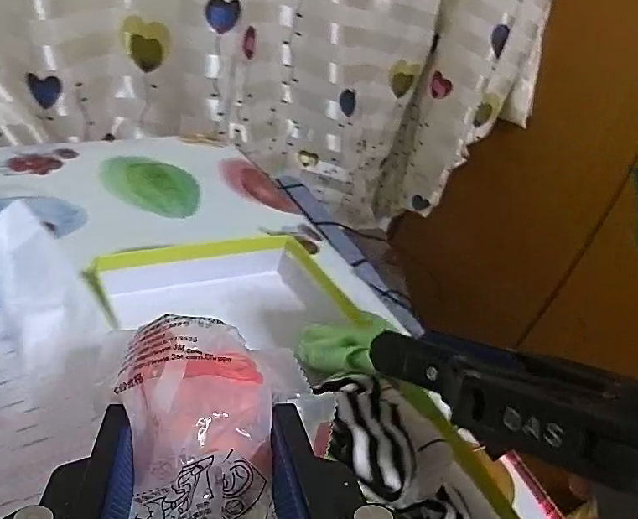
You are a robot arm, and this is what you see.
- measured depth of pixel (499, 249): 100.1 cm
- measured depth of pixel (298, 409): 12.0 cm
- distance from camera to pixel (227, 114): 68.1 cm
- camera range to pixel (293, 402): 12.0 cm
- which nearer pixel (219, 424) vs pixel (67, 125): Pixel (219, 424)
